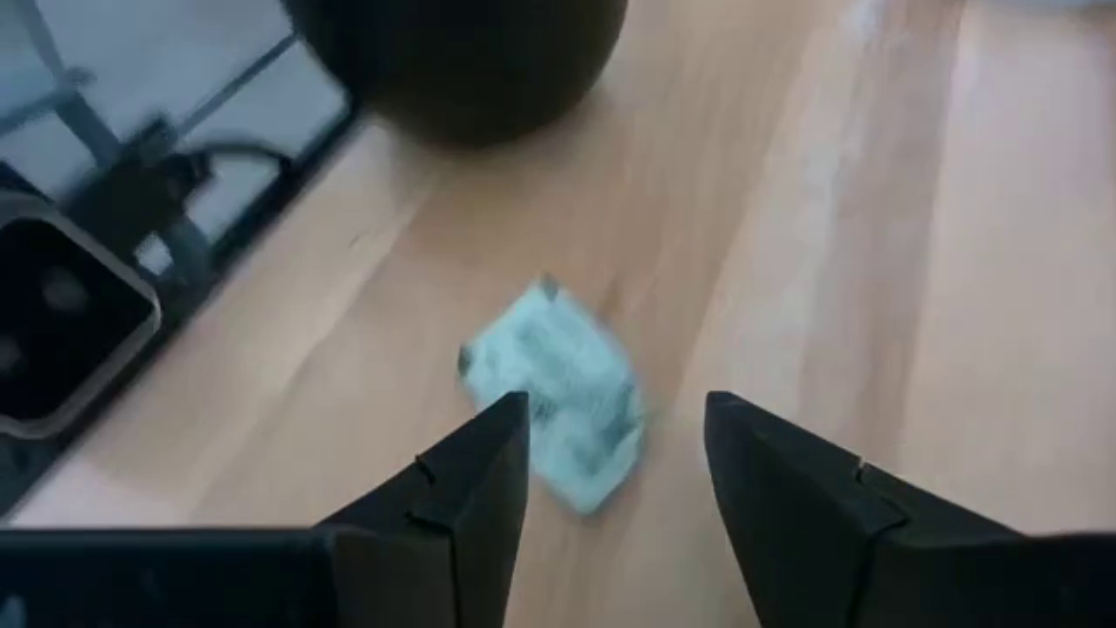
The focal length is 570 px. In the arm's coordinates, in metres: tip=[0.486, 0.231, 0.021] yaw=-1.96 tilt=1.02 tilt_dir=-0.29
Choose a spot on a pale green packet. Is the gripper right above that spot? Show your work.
Pale green packet: pixel (544, 351)
Where the gripper would land: (619, 439)
Error right in the picture ~ -0.015 m
Error up in the picture ~ 0.022 m
Picture right, in the arm's axes = (cos(yaw), sin(yaw)) = (cos(-1.96), sin(-1.96)) = (-0.379, -0.925)
Picture up, in the arm's axes = (-sin(yaw), cos(yaw)) = (0.925, -0.379)
Move = error right * picture right + error up * picture up = -0.015 * (-0.379, -0.925) + 0.022 * (0.925, -0.379) = (0.026, 0.006) m
New position = tip + move = (0.486, 0.231) + (0.026, 0.006) = (0.512, 0.237) m
Distance to move = sqrt(0.026**2 + 0.006**2) = 0.027 m
Lined up (within 0.02 m)? 0.027 >= 0.02, so no
